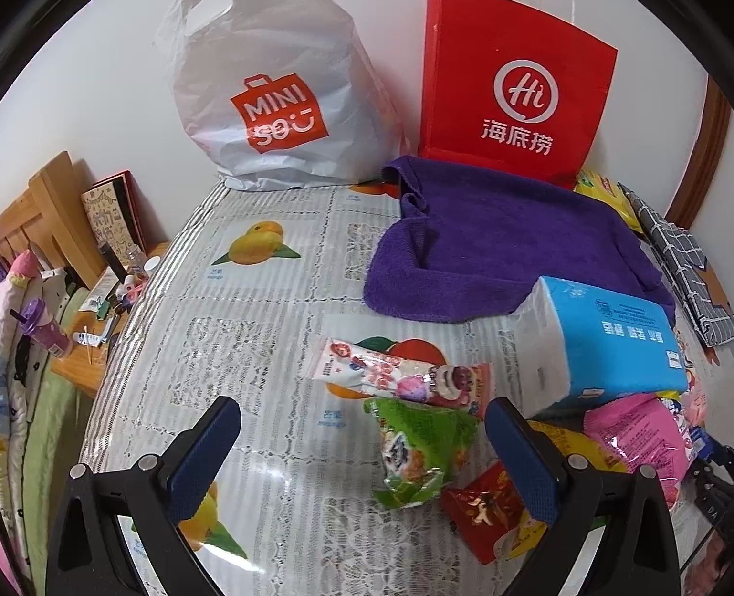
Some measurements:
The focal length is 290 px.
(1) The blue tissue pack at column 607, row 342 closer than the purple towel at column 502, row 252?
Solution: yes
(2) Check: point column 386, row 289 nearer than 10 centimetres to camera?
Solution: no
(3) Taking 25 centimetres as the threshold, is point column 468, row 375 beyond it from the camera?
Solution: no
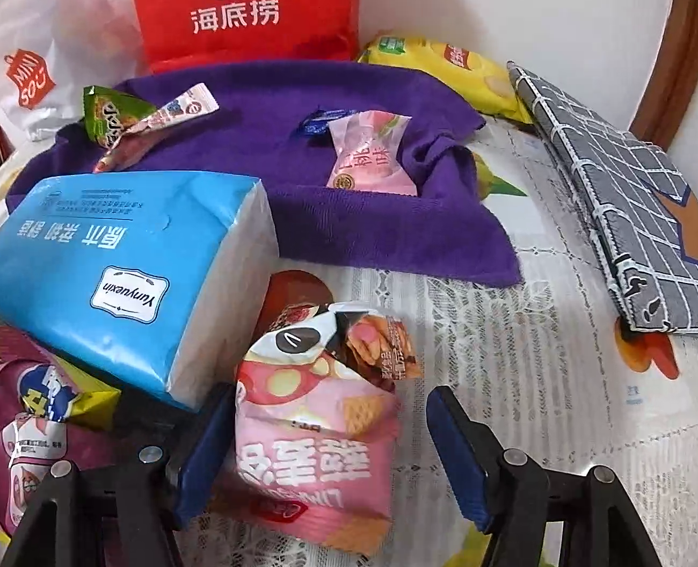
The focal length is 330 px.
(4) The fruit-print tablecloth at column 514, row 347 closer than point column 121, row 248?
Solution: no
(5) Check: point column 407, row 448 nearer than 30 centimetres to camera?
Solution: yes
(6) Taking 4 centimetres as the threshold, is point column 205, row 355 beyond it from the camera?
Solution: yes
